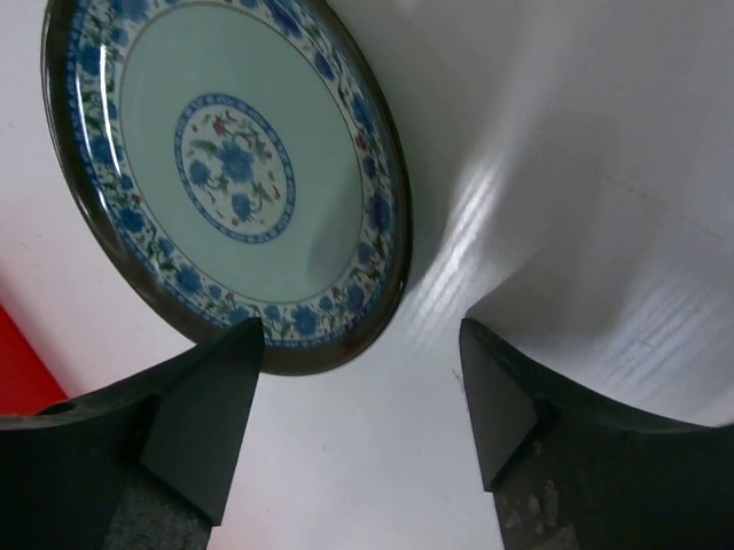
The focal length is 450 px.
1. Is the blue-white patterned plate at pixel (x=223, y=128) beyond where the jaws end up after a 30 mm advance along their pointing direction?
yes
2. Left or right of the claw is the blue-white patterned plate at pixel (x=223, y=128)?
Left, I think.
